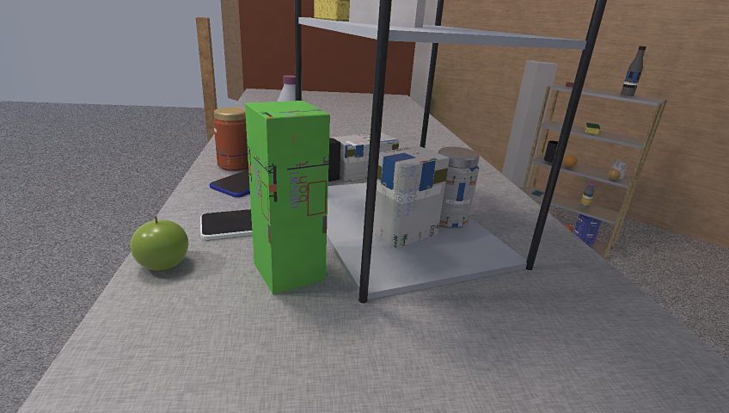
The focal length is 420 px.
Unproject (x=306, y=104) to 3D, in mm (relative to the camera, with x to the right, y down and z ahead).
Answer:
(-64, -112, 456)

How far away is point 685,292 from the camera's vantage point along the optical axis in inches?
79.60

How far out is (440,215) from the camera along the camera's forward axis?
624mm

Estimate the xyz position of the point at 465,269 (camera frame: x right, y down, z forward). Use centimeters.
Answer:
(12.9, 8.1, 53.2)

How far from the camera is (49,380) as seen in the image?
13.82 inches

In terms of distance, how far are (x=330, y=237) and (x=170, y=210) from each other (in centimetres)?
26.5

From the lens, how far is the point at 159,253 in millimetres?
474

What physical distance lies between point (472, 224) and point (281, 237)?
32.6 centimetres

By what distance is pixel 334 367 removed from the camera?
1.258 ft

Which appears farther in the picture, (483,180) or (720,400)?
(483,180)

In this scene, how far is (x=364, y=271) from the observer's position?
0.453m

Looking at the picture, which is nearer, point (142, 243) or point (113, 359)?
point (113, 359)

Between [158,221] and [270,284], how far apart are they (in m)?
0.156

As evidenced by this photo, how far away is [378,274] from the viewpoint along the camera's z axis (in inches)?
20.10

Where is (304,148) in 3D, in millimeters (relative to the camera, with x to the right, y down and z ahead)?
(-61, -59, 422)

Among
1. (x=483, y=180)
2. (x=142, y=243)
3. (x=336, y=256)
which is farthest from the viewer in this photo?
(x=483, y=180)

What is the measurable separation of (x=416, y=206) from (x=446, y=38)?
0.235 metres

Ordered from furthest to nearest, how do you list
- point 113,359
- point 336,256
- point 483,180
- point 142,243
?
point 483,180 → point 336,256 → point 142,243 → point 113,359

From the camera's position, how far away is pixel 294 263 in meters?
0.472

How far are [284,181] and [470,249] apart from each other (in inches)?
11.39

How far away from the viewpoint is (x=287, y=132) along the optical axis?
405 mm

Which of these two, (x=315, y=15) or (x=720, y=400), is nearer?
(x=720, y=400)

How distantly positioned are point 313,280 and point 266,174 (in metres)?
0.149
